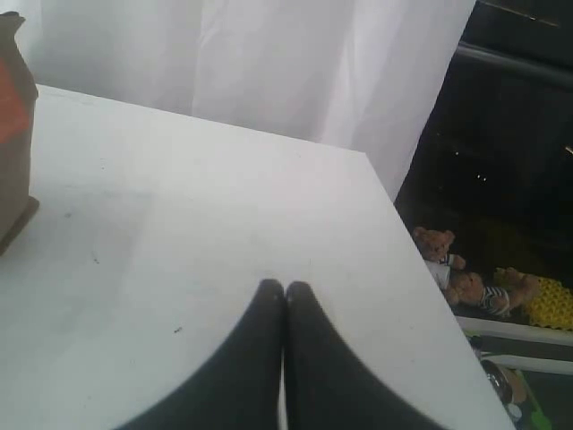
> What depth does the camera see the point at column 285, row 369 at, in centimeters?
10.0
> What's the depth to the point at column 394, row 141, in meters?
0.850
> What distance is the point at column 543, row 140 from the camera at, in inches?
73.4
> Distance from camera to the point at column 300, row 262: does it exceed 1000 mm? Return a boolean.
False
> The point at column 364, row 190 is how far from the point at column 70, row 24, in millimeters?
526
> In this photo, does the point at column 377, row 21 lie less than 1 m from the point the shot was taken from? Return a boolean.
True
